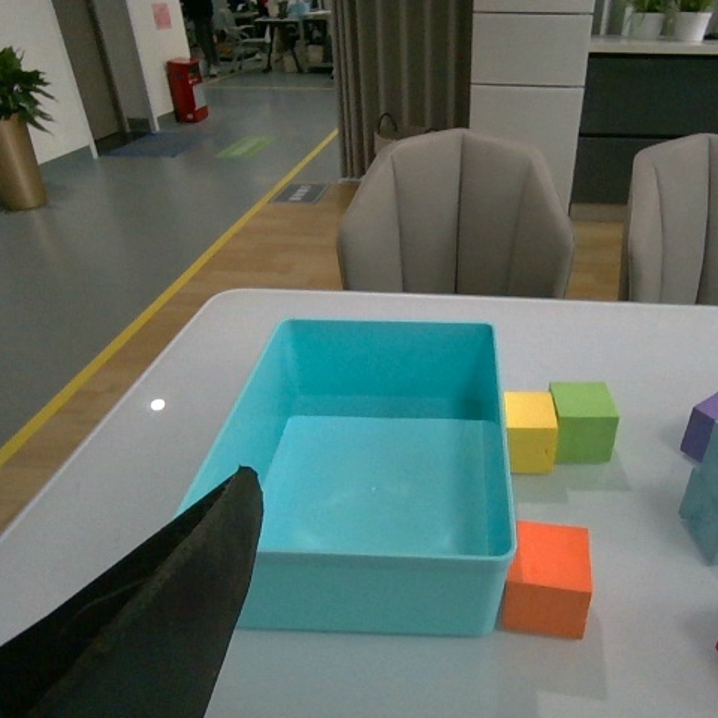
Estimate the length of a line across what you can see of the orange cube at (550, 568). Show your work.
Actual size ≈ 7.8 cm
Endpoints: (543, 633), (556, 526)
Apparent size = √((556 − 543)² + (633 − 526)²) = 108 px
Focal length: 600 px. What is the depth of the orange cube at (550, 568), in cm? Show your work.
Depth = focal length × actual size / apparent size = 600 × 7.8 / 108 = 43.3 cm
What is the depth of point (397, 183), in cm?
108.3
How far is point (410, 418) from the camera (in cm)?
66.8
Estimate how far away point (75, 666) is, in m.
0.060
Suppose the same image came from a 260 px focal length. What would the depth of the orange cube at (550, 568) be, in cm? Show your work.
Depth = focal length × actual size / apparent size = 260 × 7.8 / 108 = 18.8 cm
